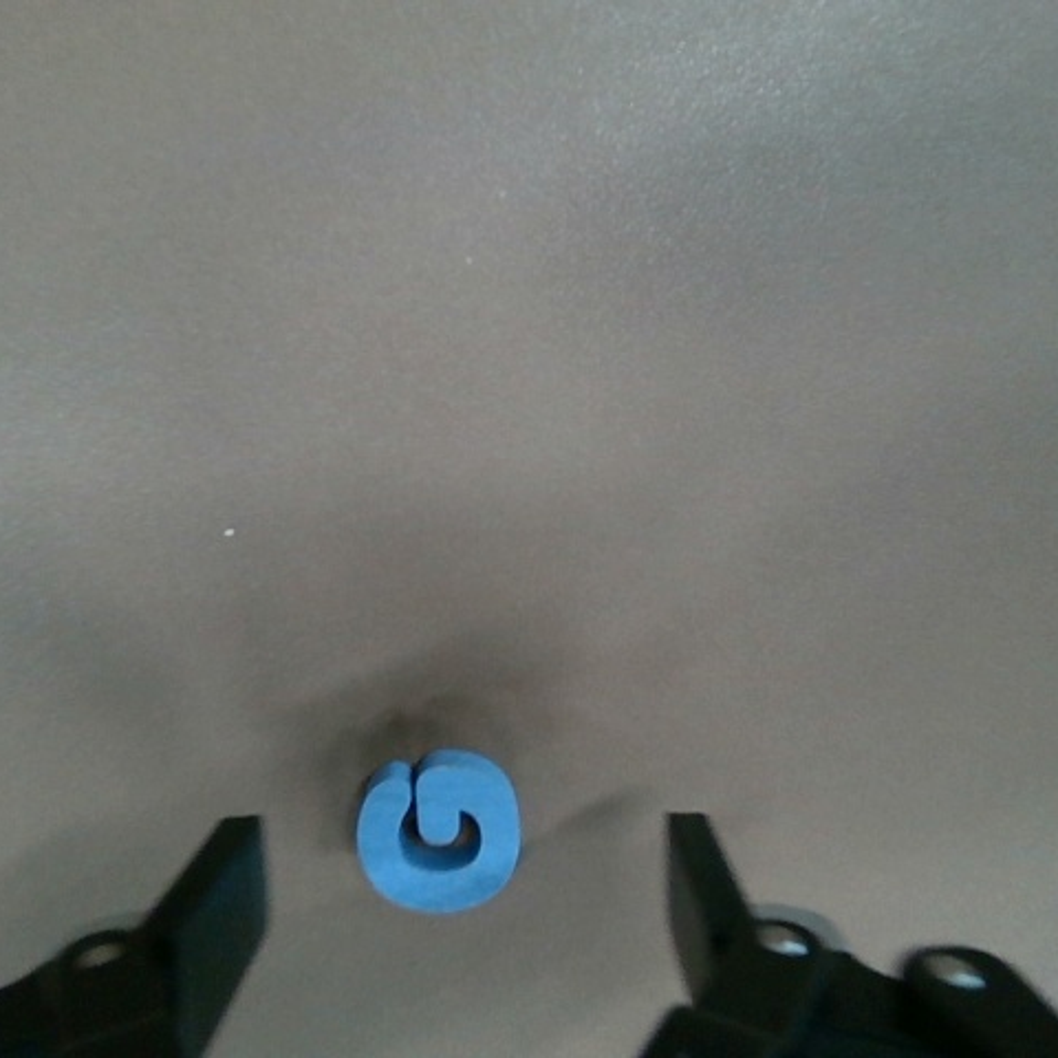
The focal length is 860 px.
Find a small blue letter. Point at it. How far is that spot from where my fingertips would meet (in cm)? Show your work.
Where the fingertips would meet: at (465, 843), depth ≈ 16.4 cm
Small blue letter: at (439, 834), depth ≈ 16.3 cm
Forward = object depth − fingertip depth = 16.3 − 16.4 = -0.1 cm
Right of the fingertips ≈ -0.5 cm
Down from the fingertips ≈ -0.2 cm
Total distance = √(forward² + right² + down²) = √((-0.1)² + (-0.5)² + (-0.2)²) = 0.5 cm
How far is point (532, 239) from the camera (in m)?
0.148
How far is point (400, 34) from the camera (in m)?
0.140
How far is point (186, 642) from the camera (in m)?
0.160
